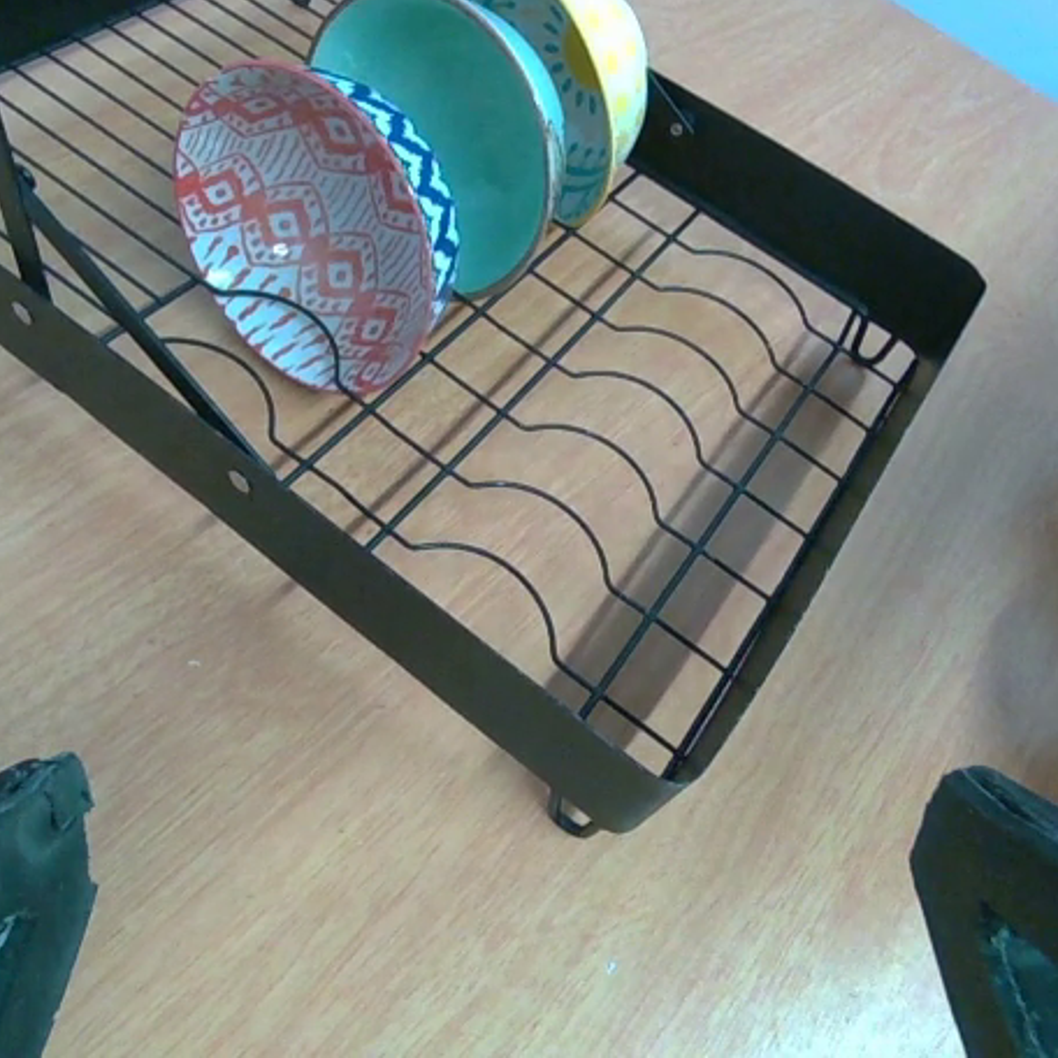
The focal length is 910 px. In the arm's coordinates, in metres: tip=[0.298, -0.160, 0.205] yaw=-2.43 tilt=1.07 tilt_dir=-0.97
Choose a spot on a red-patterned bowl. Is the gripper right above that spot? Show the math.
Red-patterned bowl: pixel (302, 216)
Going straight down, the gripper lands at: (369, 1004)
Gap right in the image: about -0.054 m
Gap up in the image: about 0.254 m
Image right, in the arm's axes = (cos(yaw), sin(yaw)) = (cos(-2.43), sin(-2.43)) = (-0.757, -0.653)
Image up, in the arm's axes = (-sin(yaw), cos(yaw)) = (0.653, -0.757)
Move = gap right * image right + gap up * image up = -0.054 * (-0.757, -0.653) + 0.254 * (0.653, -0.757) = (0.207, -0.157) m
New position = tip + move = (0.298, -0.160) + (0.207, -0.157) = (0.505, -0.317) m
Distance to move = sqrt(0.207^2 + (-0.157)^2) = 0.260 m
Lined up (within 0.02 m)? 0.260 >= 0.02, so no
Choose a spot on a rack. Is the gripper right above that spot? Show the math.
Rack: pixel (720, 351)
Going straight down, the gripper lands at: (369, 1004)
Gap right in the image: about 0.134 m
Gap up in the image: about 0.267 m
Image right, in the arm's axes = (cos(yaw), sin(yaw)) = (cos(-2.43), sin(-2.43)) = (-0.757, -0.653)
Image up, in the arm's axes = (-sin(yaw), cos(yaw)) = (0.653, -0.757)
Move = gap right * image right + gap up * image up = 0.134 * (-0.757, -0.653) + 0.267 * (0.653, -0.757) = (0.073, -0.290) m
New position = tip + move = (0.298, -0.160) + (0.073, -0.290) = (0.371, -0.450) m
Distance to move = sqrt(0.073^2 + (-0.290)^2) = 0.299 m
Lined up (within 0.02 m)? 0.299 >= 0.02, so no
